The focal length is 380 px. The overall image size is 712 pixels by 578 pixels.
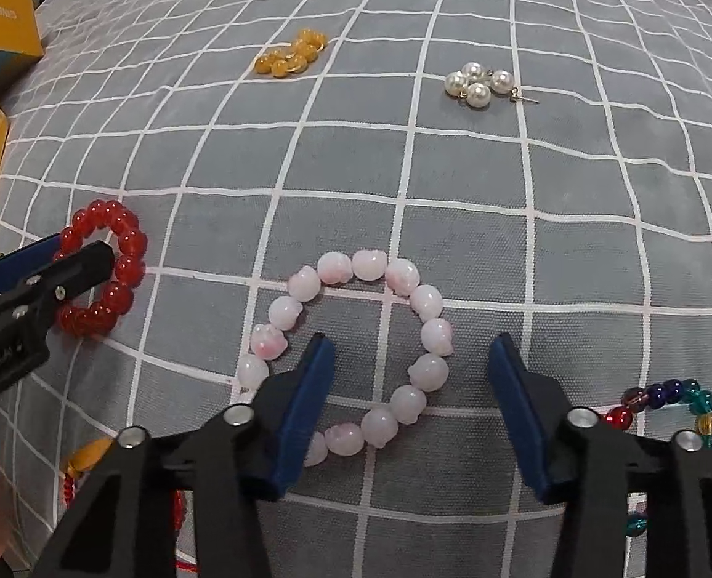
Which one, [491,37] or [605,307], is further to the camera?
[491,37]

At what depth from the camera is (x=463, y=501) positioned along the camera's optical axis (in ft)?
0.35

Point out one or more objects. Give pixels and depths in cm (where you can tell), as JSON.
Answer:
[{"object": "pink bracelet", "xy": [355, 348]}, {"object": "multicolour bead bracelet", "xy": [671, 396]}, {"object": "grey checked bedsheet", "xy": [529, 4], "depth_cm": 18.6}]

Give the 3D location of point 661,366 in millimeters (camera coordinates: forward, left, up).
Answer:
(105, -111, -33)

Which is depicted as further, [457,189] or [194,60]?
[194,60]

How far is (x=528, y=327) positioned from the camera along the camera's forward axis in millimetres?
119

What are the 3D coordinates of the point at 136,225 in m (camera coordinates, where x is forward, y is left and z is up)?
(0.156, 0.105, 0.026)

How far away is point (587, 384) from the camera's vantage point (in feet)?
0.36

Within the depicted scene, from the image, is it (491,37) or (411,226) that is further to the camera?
(491,37)

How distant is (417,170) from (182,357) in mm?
118

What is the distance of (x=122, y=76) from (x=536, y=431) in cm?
32.2

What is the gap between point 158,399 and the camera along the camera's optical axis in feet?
0.43

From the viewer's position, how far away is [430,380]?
4.52 inches

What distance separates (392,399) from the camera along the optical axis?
118mm

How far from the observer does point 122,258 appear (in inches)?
5.86

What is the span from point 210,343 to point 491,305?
102 millimetres

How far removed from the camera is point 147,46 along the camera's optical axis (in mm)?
227
